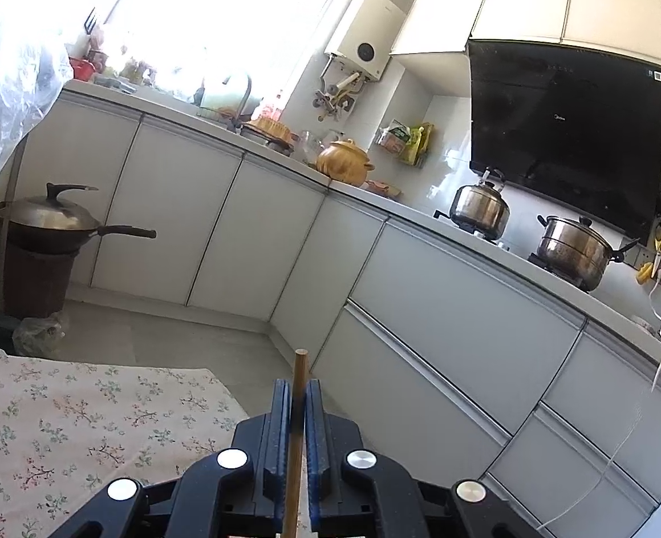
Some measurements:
1. Of pixel <523, 301> and pixel <401, 424>, which has the smaller depth?
Comparing how far pixel <523, 301> and pixel <401, 424> are from the camera, the nearer is pixel <523, 301>.
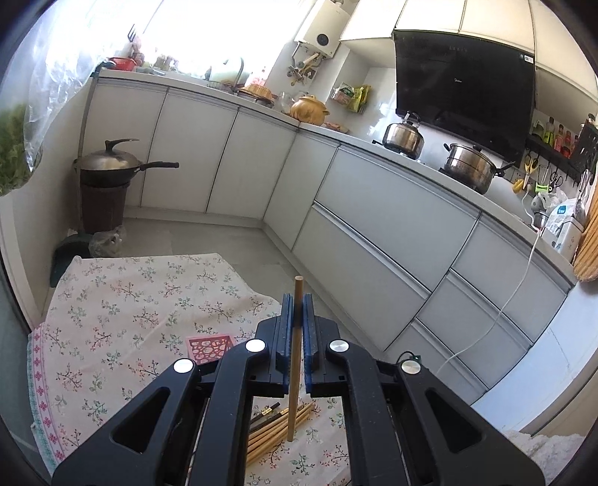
2. Of pixel <469, 156> and pixel <122, 357>, which has the smaller depth?
Comparing how far pixel <469, 156> and pixel <122, 357> are from the camera, the nearer is pixel <122, 357>.
